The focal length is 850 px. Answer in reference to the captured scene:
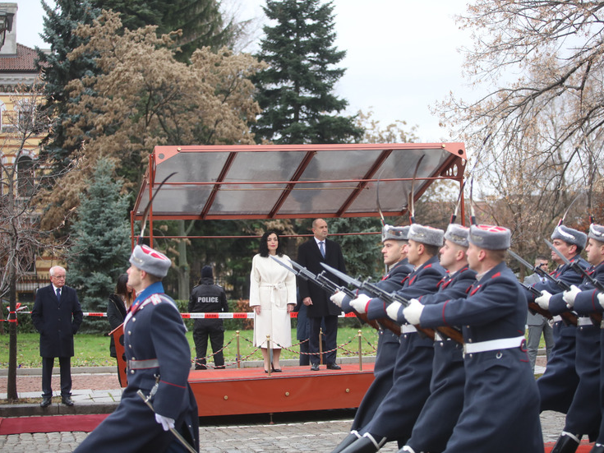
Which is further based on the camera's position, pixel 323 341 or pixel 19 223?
pixel 19 223

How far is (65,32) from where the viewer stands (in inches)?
1326

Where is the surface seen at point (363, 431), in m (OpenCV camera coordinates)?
(0.48, 1.60, 6.65)

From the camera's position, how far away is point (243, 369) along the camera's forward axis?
1194 cm

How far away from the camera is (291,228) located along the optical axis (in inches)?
1318

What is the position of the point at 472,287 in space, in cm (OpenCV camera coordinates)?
(115, 41, 574)

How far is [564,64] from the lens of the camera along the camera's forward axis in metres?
15.9

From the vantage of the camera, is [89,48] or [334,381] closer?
[334,381]

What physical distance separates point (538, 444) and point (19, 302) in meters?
30.7

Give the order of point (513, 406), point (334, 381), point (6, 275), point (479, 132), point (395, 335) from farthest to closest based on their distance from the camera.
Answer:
point (6, 275) → point (479, 132) → point (334, 381) → point (395, 335) → point (513, 406)

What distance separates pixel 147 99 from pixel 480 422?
28975 mm

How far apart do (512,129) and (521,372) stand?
37.0 ft

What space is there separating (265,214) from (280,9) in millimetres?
26573

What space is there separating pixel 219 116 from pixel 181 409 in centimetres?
2705

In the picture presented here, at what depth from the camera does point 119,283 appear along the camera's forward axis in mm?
11328

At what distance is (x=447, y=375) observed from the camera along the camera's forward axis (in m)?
5.86

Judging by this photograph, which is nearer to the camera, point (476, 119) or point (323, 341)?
point (323, 341)

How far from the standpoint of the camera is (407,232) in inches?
292

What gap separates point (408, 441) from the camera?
19.5 ft

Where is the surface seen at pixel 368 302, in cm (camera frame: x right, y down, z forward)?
(51, 59, 659)

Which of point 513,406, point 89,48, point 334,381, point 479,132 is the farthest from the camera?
point 89,48

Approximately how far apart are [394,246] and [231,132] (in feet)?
82.3

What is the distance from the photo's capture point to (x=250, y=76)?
111 feet
